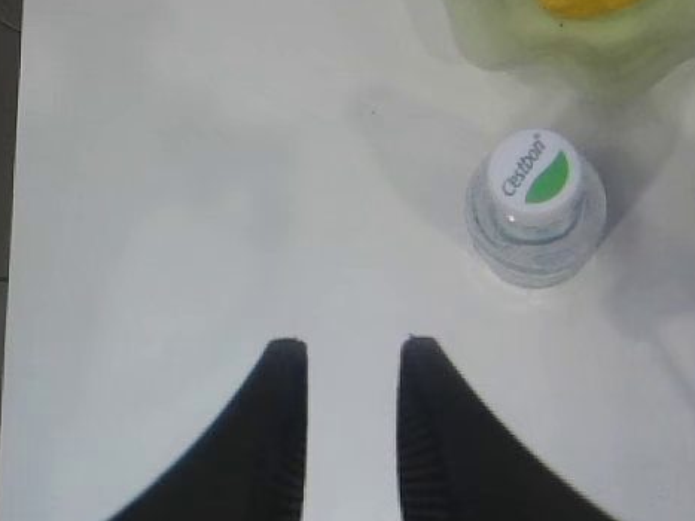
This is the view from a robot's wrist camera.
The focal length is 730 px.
[INFO] nearer of the surface at 174,340 and the surface at 584,328: the surface at 584,328
[INFO] the surface at 537,445 depth estimate: 0.412 m
[INFO] farther from lens, the surface at 520,189 or the surface at 75,509: the surface at 75,509
[INFO] the surface at 520,189 to the surface at 537,445 straight line: 0.206 m
[INFO] camera depth of the surface at 282,106: 0.474 m
[INFO] depth to the surface at 95,282: 0.496 m
[INFO] the surface at 282,106 / the surface at 584,328 distance: 0.230 m
